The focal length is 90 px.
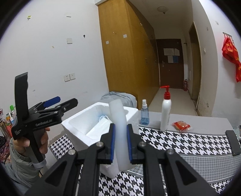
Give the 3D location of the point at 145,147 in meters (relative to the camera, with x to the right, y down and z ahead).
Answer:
(0.021, 0.038, 0.069)

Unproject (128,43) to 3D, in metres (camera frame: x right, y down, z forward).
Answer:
(0.127, -0.930, 1.232)

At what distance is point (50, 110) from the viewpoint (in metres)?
0.134

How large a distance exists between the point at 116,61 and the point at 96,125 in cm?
140.6

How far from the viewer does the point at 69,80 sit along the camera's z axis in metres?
1.075

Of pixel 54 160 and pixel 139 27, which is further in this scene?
pixel 139 27

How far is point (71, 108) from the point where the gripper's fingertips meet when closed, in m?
0.112

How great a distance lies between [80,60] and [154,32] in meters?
3.398

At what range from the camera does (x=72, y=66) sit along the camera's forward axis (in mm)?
1074

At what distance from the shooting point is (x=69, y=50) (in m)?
0.982

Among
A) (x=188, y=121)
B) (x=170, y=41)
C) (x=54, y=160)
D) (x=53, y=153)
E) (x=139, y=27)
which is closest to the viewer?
(x=54, y=160)

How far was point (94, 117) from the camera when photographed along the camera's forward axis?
0.343 m

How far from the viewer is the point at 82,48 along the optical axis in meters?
1.150

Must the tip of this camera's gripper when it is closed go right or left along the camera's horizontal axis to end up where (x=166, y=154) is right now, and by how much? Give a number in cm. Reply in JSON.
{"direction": "right", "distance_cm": 3.5}

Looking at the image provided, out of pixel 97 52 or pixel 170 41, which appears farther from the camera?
pixel 170 41

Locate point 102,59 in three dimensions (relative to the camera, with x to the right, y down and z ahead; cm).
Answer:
(-33.2, -78.8, 156.3)

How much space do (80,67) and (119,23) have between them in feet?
3.256

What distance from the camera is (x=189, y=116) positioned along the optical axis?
42.8cm

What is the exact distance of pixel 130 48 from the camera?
125.7cm

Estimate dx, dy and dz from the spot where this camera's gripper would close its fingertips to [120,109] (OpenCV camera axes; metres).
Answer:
(-0.001, -0.026, 0.007)

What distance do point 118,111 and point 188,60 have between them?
146.49 inches

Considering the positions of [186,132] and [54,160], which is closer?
[54,160]

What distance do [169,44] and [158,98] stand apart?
2.293 metres

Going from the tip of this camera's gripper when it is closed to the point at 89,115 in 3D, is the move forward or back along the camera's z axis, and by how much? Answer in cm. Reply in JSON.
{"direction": "forward", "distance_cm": 19.0}

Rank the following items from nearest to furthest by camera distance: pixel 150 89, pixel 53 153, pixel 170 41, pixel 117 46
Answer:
pixel 53 153 → pixel 117 46 → pixel 150 89 → pixel 170 41

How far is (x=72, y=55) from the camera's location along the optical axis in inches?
40.93

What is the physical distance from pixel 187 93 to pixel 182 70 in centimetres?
96.9
